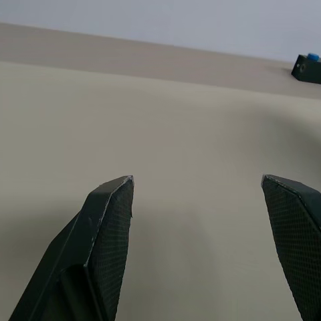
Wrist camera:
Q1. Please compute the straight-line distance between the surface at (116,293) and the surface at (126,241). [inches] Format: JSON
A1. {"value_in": 0.7}

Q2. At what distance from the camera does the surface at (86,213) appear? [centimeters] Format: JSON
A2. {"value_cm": 7.1}

